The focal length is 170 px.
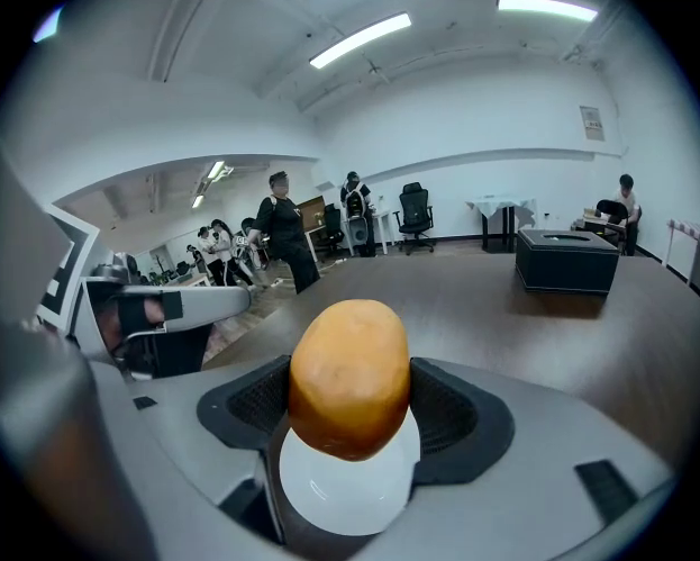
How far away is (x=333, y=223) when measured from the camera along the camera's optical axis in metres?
3.680

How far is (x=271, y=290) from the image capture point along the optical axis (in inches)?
120.33

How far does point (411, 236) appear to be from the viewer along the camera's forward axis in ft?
10.742

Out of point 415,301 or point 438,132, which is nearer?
point 415,301

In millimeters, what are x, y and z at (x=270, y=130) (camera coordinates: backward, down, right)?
(-2127, -2496, -1337)

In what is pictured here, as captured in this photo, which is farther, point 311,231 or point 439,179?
point 311,231

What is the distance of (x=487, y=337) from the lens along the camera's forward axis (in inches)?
8.38

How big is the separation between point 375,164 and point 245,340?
355.3cm

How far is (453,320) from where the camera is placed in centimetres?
27.0

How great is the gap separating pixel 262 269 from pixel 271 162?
10.452 ft

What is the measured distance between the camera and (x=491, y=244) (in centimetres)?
228.8

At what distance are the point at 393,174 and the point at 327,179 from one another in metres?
1.404

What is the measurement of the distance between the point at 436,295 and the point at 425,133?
10.887 ft

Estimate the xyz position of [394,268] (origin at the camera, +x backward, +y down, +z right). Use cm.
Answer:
(-54.4, -4.0, 14.6)

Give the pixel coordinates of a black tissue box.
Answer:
(566, 262)

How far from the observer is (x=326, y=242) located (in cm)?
384.1

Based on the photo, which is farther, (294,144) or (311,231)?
(311,231)

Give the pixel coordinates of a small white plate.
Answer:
[326,496]

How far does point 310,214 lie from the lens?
420.8 centimetres
